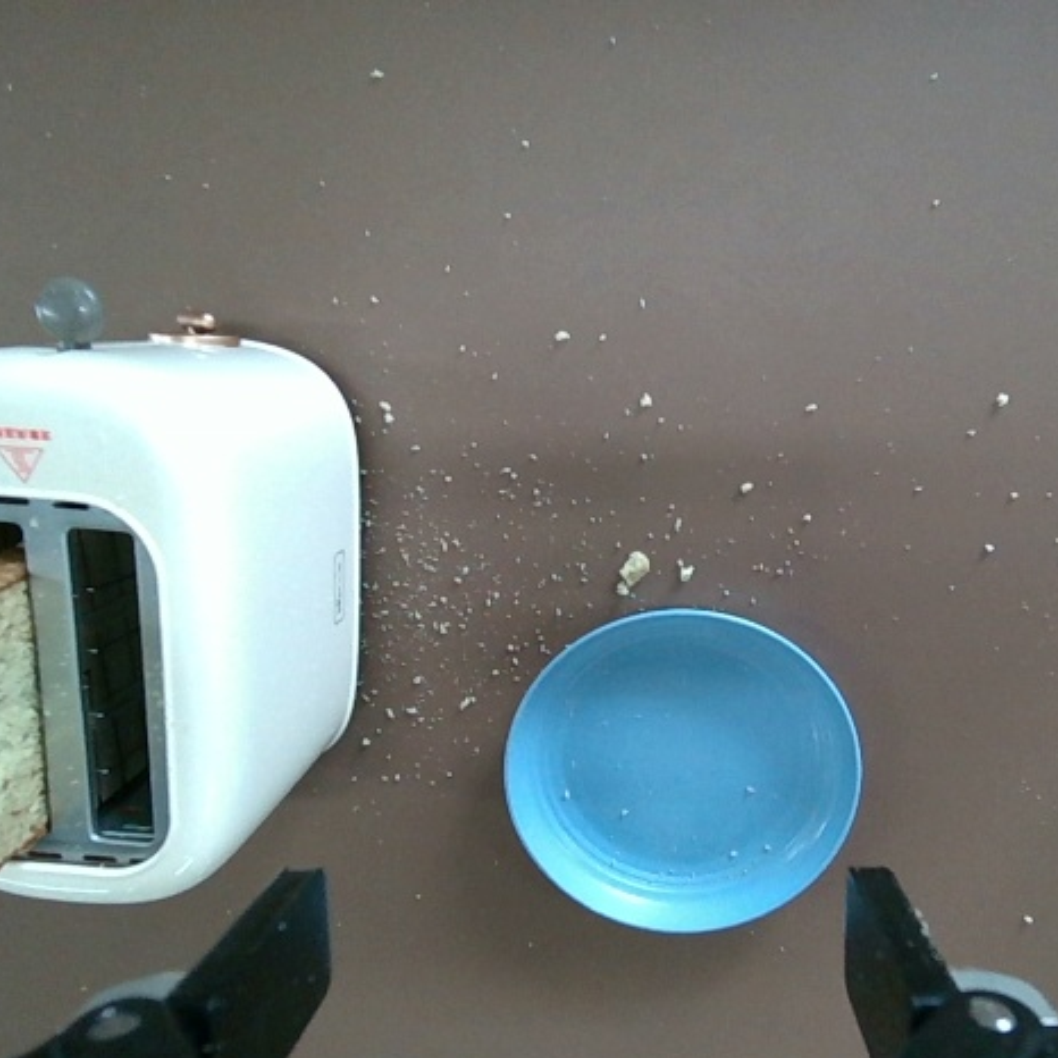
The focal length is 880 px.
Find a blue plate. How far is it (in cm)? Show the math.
Position in the image: (686, 748)
Edges: (507, 770), (859, 770)
Apparent span = 859 - 507 = 352 px
Physical span ~ 19.6 cm
Depth = focal length * physical span / apparent span = 880 * 19.6 / 352 = 49.0 cm
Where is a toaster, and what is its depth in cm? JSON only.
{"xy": [171, 475], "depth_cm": 31.2}
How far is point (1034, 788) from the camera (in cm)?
51.2
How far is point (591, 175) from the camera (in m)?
0.434
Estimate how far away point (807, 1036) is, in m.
0.559
